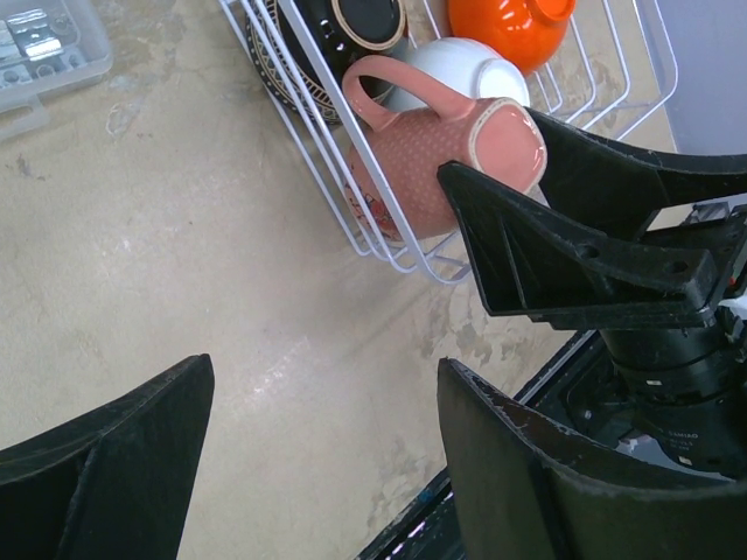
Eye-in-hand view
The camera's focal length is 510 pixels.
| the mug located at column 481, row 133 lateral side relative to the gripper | right |
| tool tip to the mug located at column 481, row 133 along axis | 139 mm |
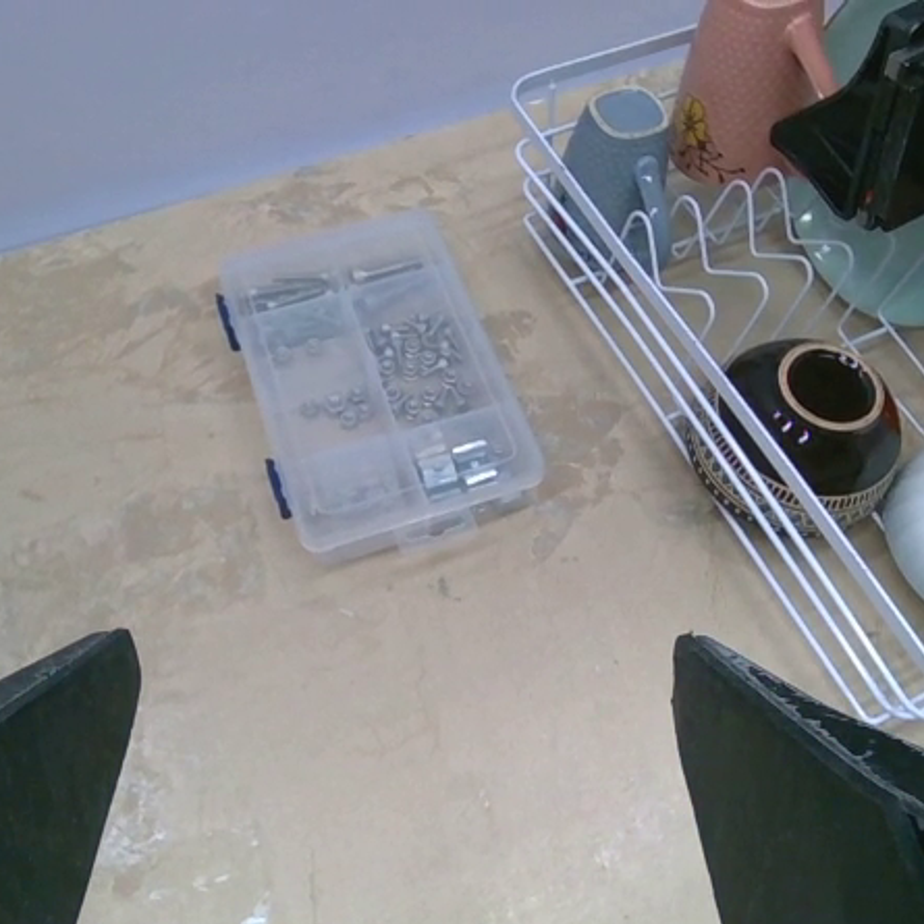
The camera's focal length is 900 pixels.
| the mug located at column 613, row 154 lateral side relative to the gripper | right |
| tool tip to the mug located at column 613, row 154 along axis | 391 mm |
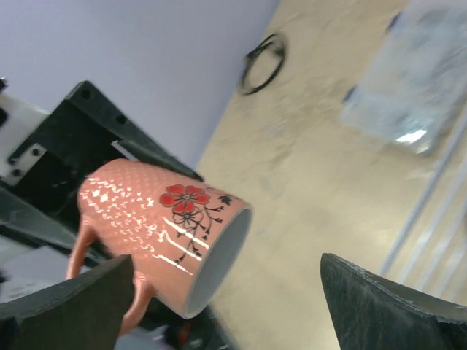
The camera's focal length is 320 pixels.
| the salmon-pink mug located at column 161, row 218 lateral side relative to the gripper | left |
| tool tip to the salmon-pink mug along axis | 32 mm |
